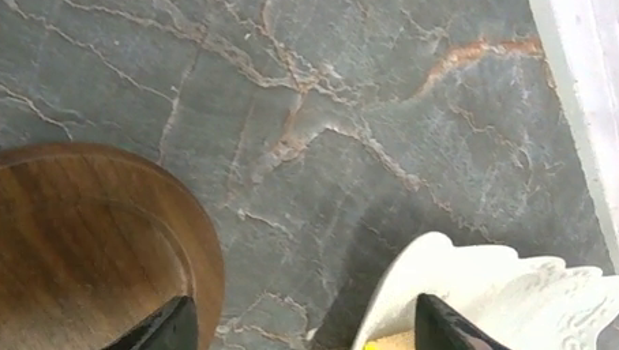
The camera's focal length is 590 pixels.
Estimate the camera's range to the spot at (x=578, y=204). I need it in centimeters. ~32.7 centimeters
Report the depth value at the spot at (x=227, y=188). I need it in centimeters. ~16.5 centimeters
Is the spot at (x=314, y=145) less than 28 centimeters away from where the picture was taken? yes
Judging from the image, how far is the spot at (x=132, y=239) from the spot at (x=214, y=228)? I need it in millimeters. ~26 millimeters
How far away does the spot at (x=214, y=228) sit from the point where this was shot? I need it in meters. ~0.164 meters
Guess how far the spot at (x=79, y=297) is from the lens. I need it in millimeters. ~142 millimeters
